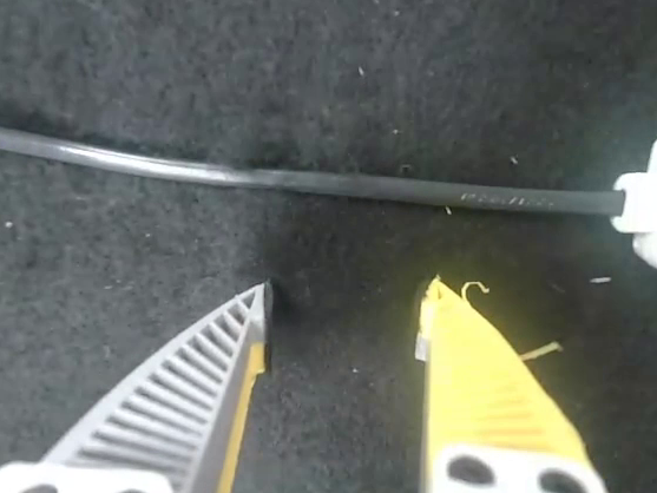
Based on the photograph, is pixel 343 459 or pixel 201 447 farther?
pixel 343 459

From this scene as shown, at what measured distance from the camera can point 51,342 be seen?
125 mm

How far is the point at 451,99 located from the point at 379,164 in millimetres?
19

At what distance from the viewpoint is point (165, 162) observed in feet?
0.365

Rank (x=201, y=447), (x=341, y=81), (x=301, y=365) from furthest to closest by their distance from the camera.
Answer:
(x=301, y=365) > (x=341, y=81) > (x=201, y=447)

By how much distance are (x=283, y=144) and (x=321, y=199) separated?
0.014 meters

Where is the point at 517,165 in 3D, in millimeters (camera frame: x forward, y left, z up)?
(113, -40, 17)

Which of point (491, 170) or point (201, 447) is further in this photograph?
point (491, 170)

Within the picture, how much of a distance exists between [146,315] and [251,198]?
0.037m

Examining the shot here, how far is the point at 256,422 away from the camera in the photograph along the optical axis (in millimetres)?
133

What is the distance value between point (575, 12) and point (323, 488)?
0.403 ft

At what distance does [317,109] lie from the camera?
0.108 meters

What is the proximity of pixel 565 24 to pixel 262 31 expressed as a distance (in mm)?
59

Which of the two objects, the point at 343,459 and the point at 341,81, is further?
the point at 343,459

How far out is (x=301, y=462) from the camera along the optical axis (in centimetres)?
13.7

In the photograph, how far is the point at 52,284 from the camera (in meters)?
0.121

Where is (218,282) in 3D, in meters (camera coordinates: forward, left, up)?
(0.121, 0.025, -0.008)

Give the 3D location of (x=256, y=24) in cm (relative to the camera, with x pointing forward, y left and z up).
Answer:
(10.3, 1.4, 4.3)

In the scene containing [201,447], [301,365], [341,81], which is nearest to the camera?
[201,447]

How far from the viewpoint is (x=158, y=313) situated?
0.404ft

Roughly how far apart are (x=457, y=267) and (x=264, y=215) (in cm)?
4.4

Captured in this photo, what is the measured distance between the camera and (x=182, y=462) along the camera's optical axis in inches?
3.07

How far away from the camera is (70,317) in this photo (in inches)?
4.86
